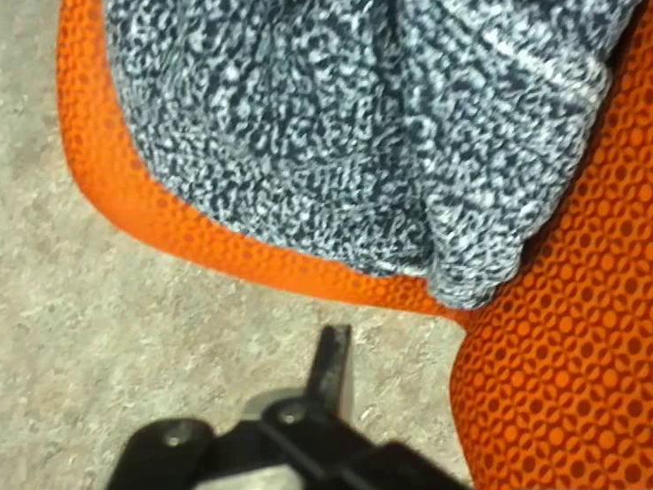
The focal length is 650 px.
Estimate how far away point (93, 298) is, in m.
1.33
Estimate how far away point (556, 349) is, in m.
0.51
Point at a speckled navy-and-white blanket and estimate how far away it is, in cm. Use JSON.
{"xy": [361, 100], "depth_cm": 46.2}
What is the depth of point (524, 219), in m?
0.48
